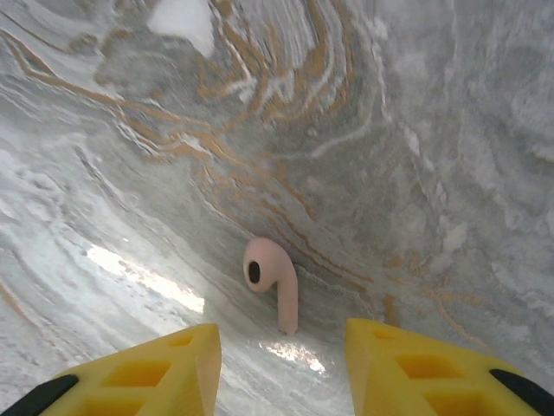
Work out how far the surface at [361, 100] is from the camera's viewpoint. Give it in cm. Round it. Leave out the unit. 10
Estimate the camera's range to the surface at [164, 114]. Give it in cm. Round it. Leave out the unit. 11
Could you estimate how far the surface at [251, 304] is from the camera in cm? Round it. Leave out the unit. 11
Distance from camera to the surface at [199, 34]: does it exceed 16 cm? no
